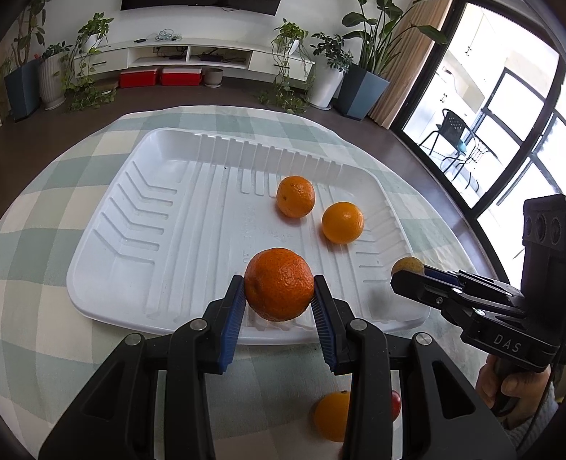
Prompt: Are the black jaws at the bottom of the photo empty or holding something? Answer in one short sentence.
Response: They are holding something.

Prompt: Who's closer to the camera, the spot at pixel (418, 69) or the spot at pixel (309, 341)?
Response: spot at pixel (309, 341)

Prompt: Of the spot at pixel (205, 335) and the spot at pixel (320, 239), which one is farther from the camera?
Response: spot at pixel (320, 239)

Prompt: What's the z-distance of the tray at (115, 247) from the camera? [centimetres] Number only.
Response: 13.1

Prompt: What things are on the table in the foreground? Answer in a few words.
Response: A checked cloth, a white tray and round fruit

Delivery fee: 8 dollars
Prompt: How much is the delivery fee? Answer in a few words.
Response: 8 dollars

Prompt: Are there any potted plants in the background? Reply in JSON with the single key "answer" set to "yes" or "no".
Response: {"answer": "yes"}

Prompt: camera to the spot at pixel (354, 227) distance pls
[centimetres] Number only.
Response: 19.0

